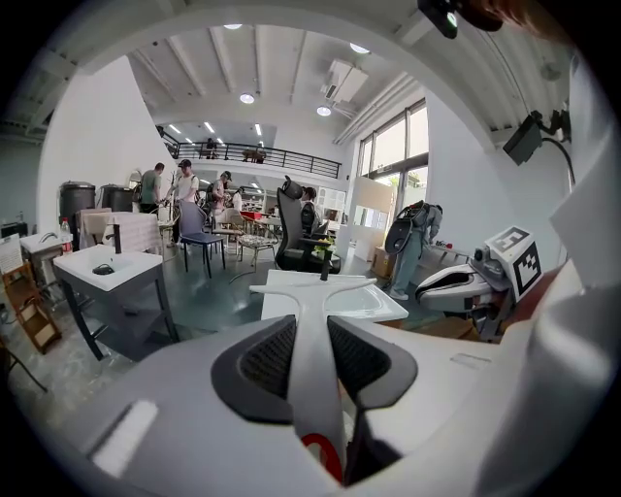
Q: Is it the spot at pixel x=361, y=271 or the spot at pixel x=343, y=139 that's farther from the camera?
A: spot at pixel x=343, y=139
Q: How far is the spot at pixel x=200, y=176 located from the spot at pixel x=361, y=271 in metres? Round it. Leave out the unit.
A: 7.5
Q: I'd like the distance from the camera to the spot at pixel x=230, y=311. (in metres) Round it. Leave out the unit.
A: 1.1
Q: Compute the depth of the spot at pixel x=370, y=152 in camera coordinates. (in metres) Round it. Leave out the unit.
A: 4.8
Q: Who is nearer to the camera, the spot at pixel x=232, y=286 or the spot at pixel x=240, y=175?
A: spot at pixel x=232, y=286
